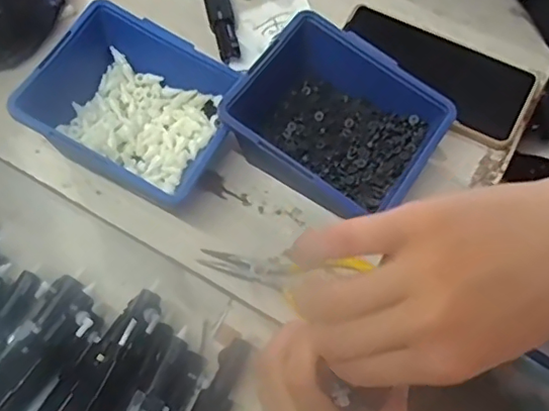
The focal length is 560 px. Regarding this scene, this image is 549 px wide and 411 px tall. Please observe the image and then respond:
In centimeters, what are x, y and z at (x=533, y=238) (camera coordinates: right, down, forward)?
(9.1, 1.3, 20.8)

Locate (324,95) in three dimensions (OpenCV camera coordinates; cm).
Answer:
(3.8, -8.6, 46.1)

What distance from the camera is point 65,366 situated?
0.35m

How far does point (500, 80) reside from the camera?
1.631 ft

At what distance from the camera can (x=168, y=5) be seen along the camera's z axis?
0.52m

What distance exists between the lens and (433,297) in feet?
0.67

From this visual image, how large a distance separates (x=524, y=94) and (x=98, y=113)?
345 mm

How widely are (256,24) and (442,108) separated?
0.19 m

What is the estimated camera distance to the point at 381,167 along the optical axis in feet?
1.40

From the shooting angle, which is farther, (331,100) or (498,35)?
(498,35)

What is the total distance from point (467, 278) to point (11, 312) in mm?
294

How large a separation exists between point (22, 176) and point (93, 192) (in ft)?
0.20

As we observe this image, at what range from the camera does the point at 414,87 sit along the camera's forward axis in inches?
17.10

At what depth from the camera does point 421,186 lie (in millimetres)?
446

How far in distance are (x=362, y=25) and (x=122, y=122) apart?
8.92 inches

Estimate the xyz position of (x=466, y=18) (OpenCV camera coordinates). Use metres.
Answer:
(0.171, -0.166, 0.540)

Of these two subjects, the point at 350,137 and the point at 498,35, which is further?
the point at 498,35

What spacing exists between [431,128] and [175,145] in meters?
0.19

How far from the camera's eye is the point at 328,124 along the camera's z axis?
0.45 meters

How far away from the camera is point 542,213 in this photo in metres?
0.21
